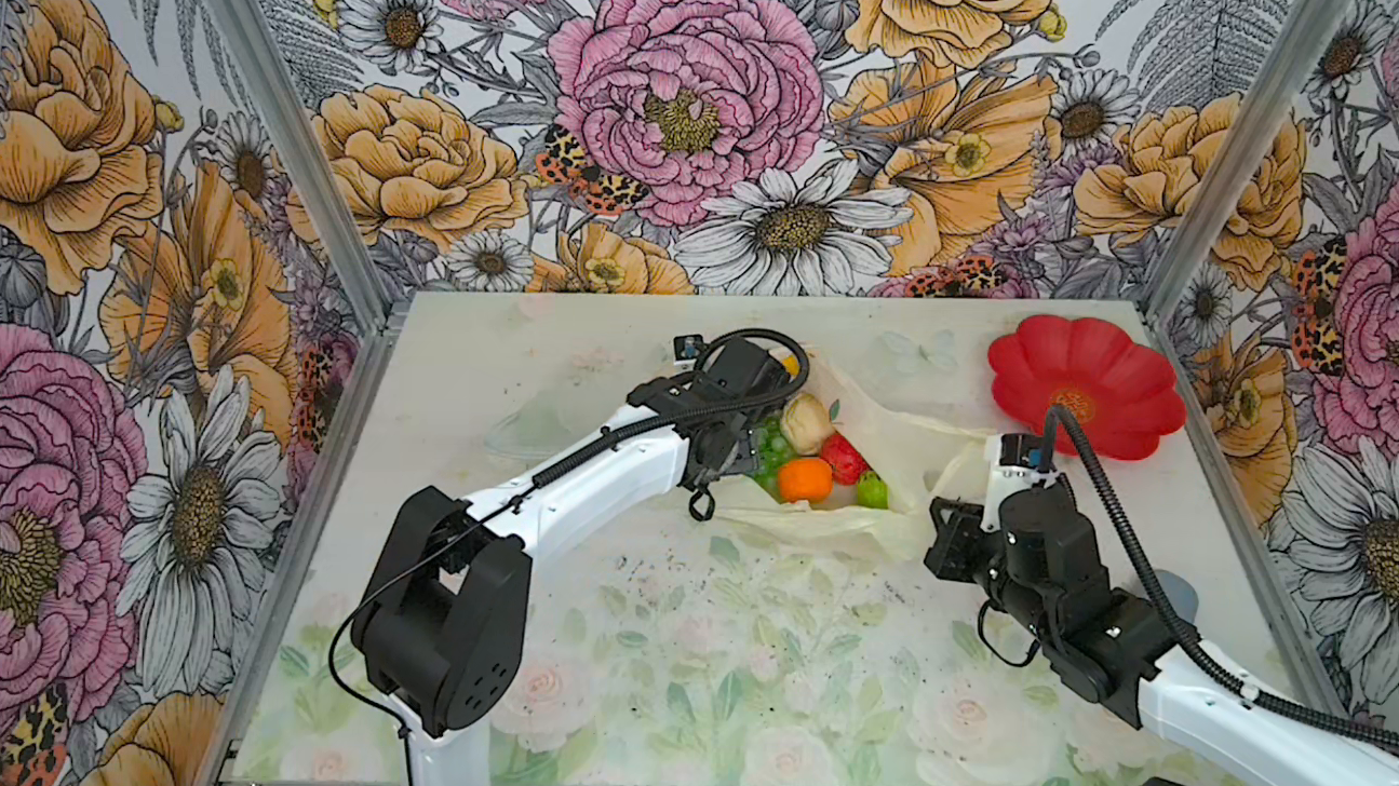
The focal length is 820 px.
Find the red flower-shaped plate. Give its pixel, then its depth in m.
(1118, 393), 1.137 m
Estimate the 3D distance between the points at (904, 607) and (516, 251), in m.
0.736
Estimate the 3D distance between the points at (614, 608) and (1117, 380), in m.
0.748
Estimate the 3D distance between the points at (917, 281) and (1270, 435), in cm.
50.6
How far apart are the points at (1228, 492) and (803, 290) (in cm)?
64.7
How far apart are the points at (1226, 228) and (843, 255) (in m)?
0.518
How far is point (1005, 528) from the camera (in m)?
0.641
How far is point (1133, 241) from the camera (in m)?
1.201
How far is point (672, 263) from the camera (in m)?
1.225
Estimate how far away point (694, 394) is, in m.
0.675
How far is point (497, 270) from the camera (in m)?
1.233
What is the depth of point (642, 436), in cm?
60.9
